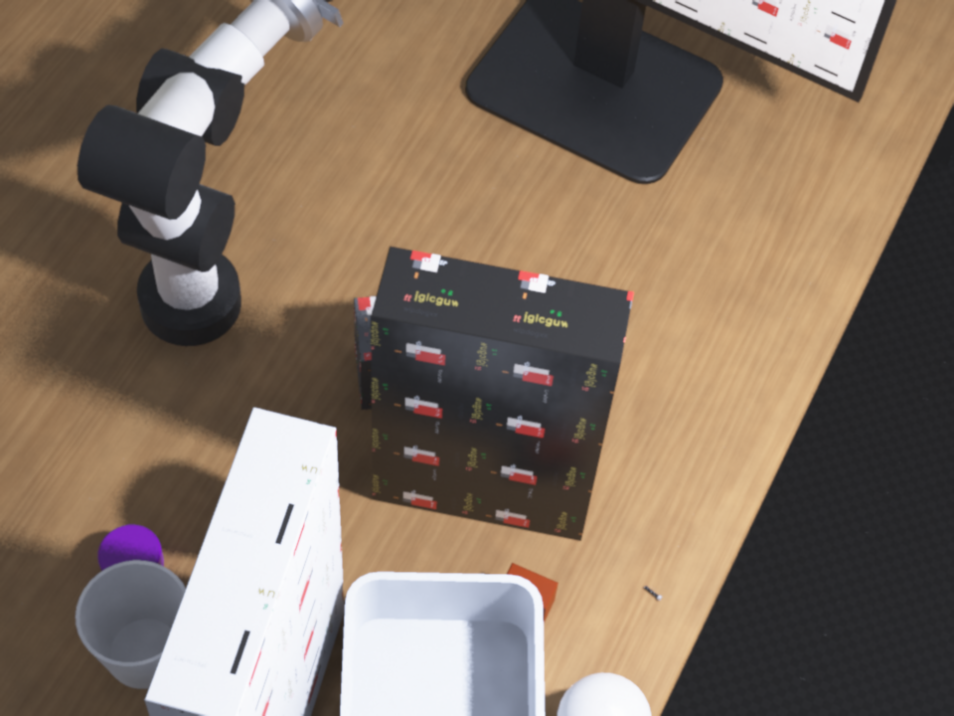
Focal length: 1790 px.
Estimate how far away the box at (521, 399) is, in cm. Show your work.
Real span ≈ 18.0 cm
Edges: (372, 372), (608, 416)
Span in the image = √((608 − 372)² + (416 − 372)²) = 240 px
Distance from the camera = focal length × real span / span in the image = 1790 × 18.0 / 240 = 134.2 cm
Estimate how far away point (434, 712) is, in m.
1.434
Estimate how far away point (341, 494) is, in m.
1.533
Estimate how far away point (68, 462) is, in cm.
153.7
